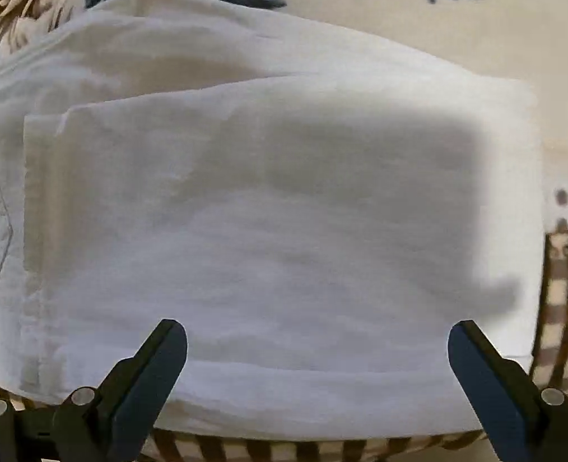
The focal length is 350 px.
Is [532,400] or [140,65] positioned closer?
[532,400]

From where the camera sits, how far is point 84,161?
224mm

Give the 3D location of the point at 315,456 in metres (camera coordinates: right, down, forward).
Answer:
(0.023, 0.202, 0.260)

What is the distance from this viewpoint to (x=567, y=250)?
230mm

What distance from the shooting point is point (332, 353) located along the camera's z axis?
22.3cm

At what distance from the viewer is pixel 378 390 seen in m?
0.219

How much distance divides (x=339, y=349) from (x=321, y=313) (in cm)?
2.8

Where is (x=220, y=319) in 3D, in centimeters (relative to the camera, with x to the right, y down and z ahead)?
(-4.3, 5.9, 22.6)

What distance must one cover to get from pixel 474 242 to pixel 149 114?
249 mm

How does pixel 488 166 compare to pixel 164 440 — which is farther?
pixel 164 440

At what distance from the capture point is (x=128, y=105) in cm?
22.6

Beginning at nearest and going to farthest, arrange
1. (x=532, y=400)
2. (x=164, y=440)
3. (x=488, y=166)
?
(x=532, y=400) → (x=488, y=166) → (x=164, y=440)

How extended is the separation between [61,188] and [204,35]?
0.515ft

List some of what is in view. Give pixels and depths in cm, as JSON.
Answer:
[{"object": "white pants", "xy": [263, 206], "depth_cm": 22.4}]

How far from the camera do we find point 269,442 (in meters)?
0.255

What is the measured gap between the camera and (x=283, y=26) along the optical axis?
0.232 m

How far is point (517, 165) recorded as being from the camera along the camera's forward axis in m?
0.210

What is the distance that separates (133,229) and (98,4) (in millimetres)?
223
